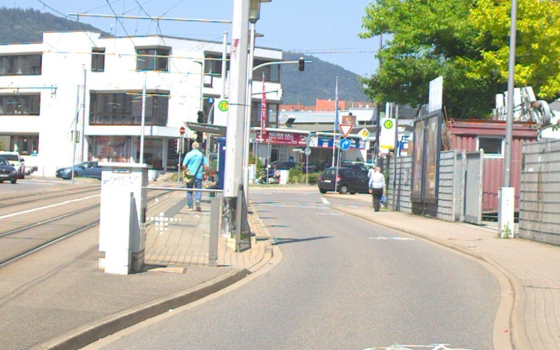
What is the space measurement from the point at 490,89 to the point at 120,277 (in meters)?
51.9

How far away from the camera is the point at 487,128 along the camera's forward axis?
195 ft

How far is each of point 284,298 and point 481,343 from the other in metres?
5.56

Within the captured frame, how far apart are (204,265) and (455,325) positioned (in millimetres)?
7142

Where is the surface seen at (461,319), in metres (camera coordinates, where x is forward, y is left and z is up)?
(18.47, -1.82, -1.43)

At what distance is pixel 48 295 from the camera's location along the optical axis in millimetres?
18409

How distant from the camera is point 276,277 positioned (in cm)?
2427

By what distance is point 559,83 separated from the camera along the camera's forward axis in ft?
230

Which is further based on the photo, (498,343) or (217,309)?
(217,309)

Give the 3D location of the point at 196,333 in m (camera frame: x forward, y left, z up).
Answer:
(16.71, 0.76, -1.43)

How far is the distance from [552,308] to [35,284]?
18.0 feet

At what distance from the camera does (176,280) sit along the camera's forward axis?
21938mm

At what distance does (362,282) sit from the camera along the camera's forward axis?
2394 centimetres

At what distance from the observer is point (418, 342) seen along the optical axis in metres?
15.9

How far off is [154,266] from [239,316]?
480cm

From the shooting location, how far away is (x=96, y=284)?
20390mm

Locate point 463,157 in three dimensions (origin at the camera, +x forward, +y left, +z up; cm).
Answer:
(5434, -540, 52)

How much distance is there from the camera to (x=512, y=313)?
757 inches

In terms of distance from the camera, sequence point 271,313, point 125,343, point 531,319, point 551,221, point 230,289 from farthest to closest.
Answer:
point 551,221 > point 230,289 > point 271,313 > point 531,319 > point 125,343

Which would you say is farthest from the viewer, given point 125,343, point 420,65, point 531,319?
point 420,65

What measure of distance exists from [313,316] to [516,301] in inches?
132

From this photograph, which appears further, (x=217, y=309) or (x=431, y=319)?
(x=217, y=309)
